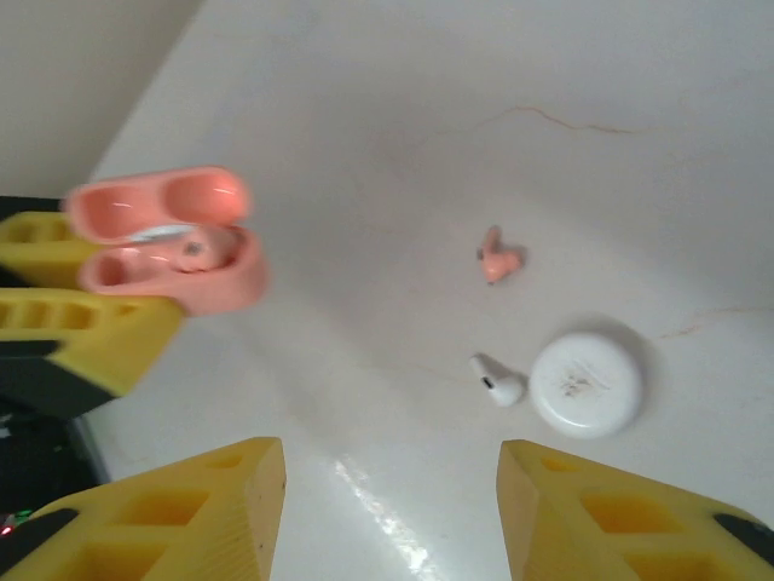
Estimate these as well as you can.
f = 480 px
### If the lid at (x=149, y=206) were pushed toward the right edge of the photo, would it get horizontally farther from the pink earbud at (x=498, y=263)?
A) no
B) yes
A) no

### Pushing the pink earbud at (x=498, y=263) over toward the lid: right or left, camera view?
A) right
B) left
B) left

### If a sensor reports each object's distance from the lens in meters, which reading would be higher, the pink earbud at (x=498, y=263) or the lid?
A) the pink earbud
B) the lid
A) the pink earbud

### In the OpenGL convention, where the camera looks down the negative z axis, which object has a z value nearer to zero, the white earbud at (x=506, y=390) or the lid?
A) the lid
B) the white earbud
A) the lid

